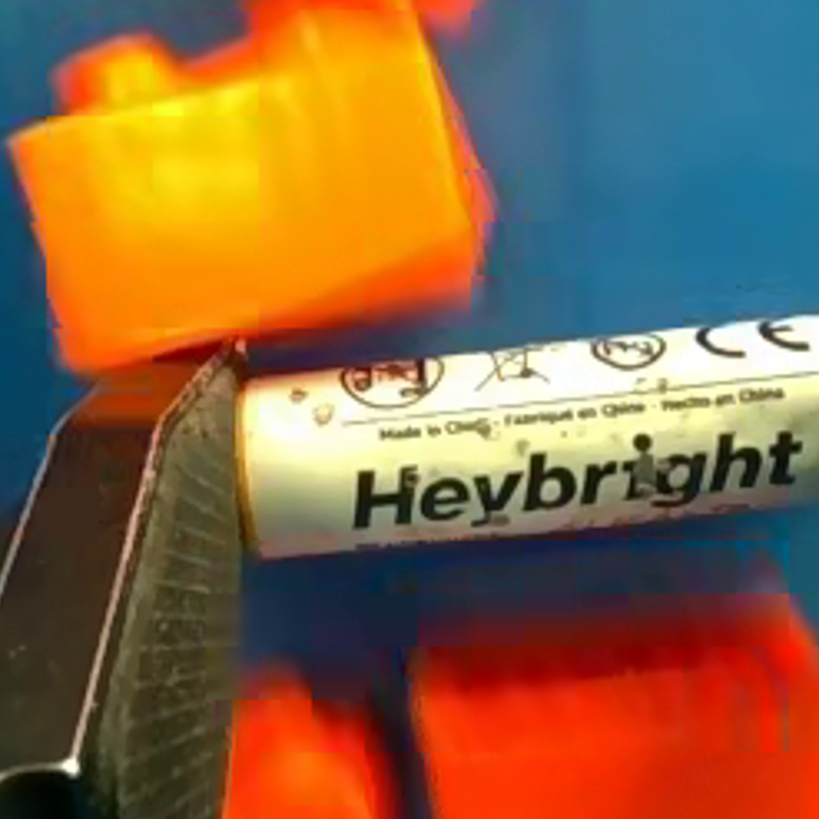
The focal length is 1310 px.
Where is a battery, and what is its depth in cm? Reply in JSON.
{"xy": [558, 429], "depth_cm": 9.5}
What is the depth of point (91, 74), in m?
0.098
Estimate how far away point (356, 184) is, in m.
0.096
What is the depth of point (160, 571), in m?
0.075
